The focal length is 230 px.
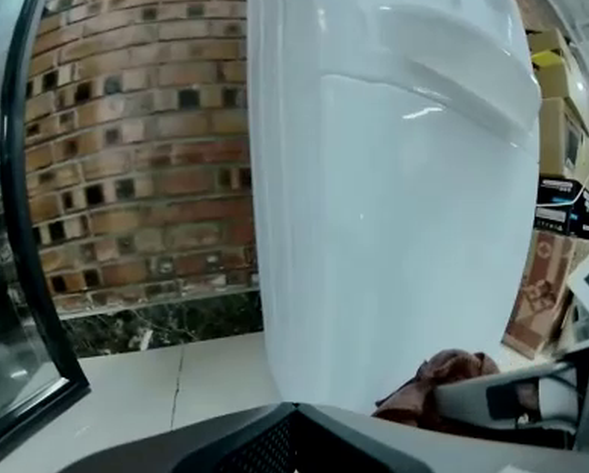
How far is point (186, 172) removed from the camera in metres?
0.463

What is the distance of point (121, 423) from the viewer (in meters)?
0.240

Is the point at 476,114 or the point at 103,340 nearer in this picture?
the point at 476,114

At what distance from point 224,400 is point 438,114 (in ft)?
1.484

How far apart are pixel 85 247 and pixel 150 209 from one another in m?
0.178

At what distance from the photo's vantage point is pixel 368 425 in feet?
0.216

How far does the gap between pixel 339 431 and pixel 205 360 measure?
45.9cm

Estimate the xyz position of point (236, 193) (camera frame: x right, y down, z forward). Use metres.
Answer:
(-0.124, -0.096, 0.501)

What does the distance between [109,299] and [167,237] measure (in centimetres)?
20.8

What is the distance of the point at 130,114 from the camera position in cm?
41.0

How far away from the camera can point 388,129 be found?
5.02 inches

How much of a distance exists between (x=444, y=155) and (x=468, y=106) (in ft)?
0.166

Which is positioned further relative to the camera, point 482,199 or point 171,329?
point 171,329

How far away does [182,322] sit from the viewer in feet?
1.560

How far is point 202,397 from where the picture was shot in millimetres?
318

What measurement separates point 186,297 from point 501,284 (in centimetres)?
55.7

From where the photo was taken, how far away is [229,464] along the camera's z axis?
46mm

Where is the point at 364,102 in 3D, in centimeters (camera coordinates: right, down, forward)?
(3.8, -7.5, 12.1)

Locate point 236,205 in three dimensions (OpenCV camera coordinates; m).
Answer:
(-0.125, -0.070, 0.504)

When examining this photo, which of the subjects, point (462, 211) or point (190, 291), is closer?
point (462, 211)

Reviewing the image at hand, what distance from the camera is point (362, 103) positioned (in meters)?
0.121
